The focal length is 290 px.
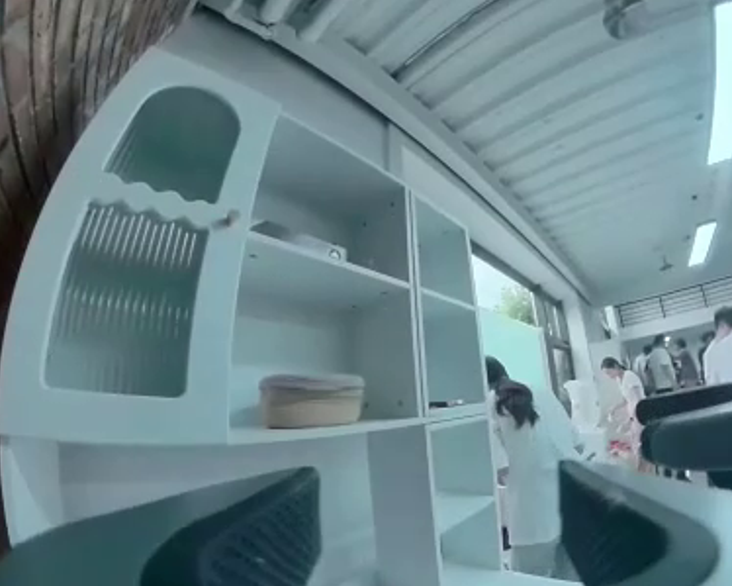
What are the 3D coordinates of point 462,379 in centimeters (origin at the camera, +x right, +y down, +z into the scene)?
(28.9, 26.2, 83.6)

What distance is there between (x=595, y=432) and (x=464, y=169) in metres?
2.523

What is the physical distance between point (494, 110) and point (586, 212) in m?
1.604

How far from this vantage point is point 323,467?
757 millimetres

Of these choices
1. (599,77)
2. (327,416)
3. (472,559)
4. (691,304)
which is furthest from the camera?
(691,304)

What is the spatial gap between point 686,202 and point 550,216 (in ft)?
4.927

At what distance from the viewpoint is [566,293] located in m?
3.548

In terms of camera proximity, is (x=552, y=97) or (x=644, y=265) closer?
(x=552, y=97)

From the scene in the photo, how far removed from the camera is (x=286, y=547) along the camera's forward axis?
66 mm

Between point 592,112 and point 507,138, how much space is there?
1.913 feet

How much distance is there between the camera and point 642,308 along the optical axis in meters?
3.327

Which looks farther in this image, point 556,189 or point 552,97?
point 556,189

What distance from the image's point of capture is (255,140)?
53.9 cm

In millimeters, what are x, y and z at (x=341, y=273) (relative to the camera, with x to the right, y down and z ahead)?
(-51, -41, 628)

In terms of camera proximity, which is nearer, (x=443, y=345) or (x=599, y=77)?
(x=443, y=345)

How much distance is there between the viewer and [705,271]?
8.260 ft

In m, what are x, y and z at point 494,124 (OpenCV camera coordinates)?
(0.763, -1.116, 1.677)

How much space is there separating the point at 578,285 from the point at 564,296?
0.967ft

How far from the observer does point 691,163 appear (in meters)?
1.438

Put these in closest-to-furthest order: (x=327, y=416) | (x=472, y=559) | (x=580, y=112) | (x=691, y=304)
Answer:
(x=327, y=416), (x=472, y=559), (x=580, y=112), (x=691, y=304)

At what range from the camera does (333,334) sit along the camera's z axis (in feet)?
2.724

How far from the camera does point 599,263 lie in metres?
3.247

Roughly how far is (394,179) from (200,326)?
24.27 inches
